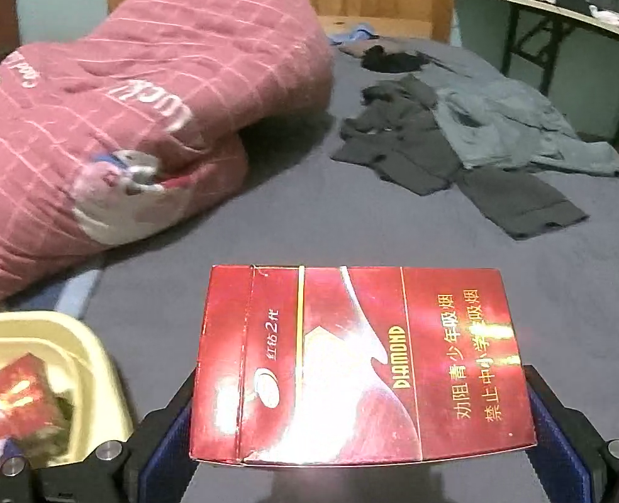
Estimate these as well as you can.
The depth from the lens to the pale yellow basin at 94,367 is 10.1 inches.
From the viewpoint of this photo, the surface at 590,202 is 17.5 inches away.
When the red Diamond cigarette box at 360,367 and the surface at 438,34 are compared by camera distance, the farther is the surface at 438,34.
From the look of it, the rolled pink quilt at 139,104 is 13.9 inches from the camera.
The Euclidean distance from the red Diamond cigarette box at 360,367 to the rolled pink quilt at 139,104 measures 14.5 inches.
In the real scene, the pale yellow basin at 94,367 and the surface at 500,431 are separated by 11.0 inches, point to point.
